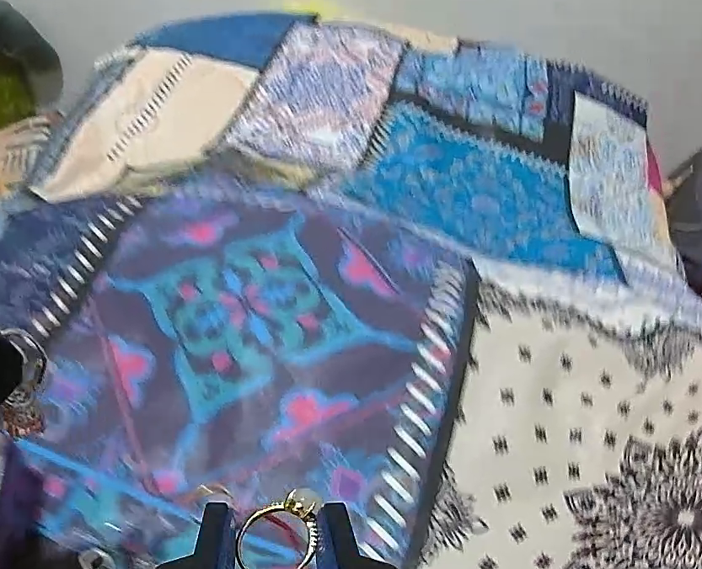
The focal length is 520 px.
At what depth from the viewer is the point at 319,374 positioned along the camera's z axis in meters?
0.225

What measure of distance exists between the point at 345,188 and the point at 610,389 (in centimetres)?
26.1

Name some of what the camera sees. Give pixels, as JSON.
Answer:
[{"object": "gold ring", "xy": [275, 542]}]

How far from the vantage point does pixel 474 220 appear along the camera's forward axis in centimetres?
47.4

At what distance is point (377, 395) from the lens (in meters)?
0.221

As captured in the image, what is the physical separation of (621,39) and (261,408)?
142.8 centimetres

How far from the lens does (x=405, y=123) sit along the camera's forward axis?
580 mm

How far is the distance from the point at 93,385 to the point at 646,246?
0.535m

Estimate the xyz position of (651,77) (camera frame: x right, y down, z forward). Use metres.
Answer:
(0.843, -0.611, 1.194)

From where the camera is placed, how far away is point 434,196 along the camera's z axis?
1.681ft

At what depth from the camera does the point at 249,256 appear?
0.892 feet

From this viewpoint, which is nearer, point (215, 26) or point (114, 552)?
point (114, 552)

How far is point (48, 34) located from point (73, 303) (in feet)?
5.479

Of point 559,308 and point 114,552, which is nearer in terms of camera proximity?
point 114,552

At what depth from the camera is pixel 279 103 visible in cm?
61.5

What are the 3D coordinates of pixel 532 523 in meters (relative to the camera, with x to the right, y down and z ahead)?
(0.076, 0.091, 0.185)

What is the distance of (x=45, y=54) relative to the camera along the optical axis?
140.1cm

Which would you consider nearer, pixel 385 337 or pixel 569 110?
pixel 385 337
